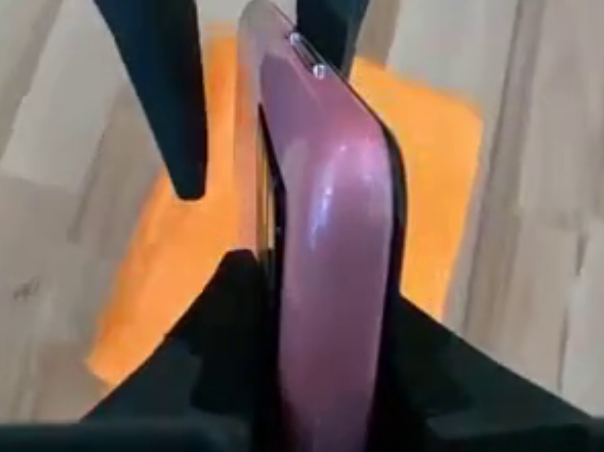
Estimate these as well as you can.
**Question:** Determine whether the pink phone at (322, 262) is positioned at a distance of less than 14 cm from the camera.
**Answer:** Yes

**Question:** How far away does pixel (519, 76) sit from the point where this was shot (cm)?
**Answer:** 40.6 cm

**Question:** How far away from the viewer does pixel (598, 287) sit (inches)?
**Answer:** 15.4 in

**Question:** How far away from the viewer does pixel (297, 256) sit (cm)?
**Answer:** 6.4 cm

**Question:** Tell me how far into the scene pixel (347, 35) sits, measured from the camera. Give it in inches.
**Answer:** 5.8 in

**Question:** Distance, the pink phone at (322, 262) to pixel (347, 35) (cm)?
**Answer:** 9.6 cm

